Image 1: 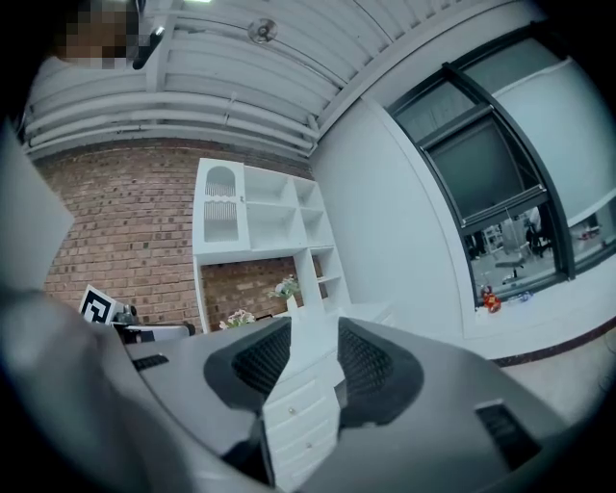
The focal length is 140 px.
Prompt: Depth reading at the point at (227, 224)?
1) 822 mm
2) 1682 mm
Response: 1

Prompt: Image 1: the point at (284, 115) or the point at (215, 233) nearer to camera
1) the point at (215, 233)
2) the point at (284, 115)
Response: 1

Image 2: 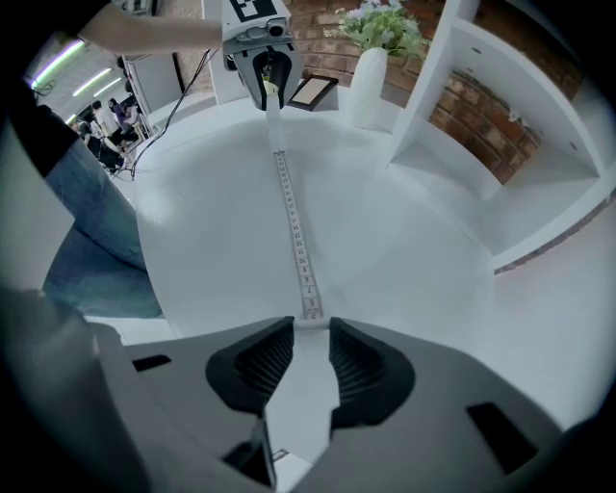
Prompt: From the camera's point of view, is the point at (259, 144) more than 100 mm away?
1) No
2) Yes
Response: 2

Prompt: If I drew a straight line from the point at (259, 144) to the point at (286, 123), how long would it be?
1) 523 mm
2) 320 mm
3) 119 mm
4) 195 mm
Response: 3

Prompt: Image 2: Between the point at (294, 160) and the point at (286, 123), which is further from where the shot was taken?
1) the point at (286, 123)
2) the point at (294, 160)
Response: 1

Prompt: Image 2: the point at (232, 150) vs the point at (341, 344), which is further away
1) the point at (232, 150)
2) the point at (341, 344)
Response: 1

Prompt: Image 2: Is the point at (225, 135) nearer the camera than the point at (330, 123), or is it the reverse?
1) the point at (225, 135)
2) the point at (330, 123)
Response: 1

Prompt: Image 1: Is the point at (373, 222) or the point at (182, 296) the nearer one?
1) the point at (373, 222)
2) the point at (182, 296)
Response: 2

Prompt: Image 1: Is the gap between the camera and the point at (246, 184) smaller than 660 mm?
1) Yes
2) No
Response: 2

